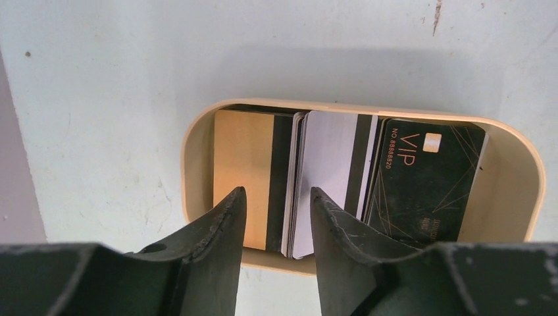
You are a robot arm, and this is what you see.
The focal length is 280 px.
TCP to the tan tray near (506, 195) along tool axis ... 0.5 centimetres
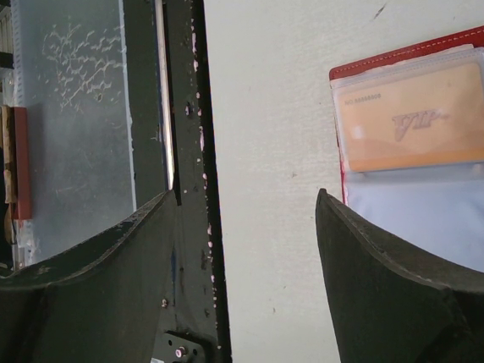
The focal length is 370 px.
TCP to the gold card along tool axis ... 7.9 centimetres
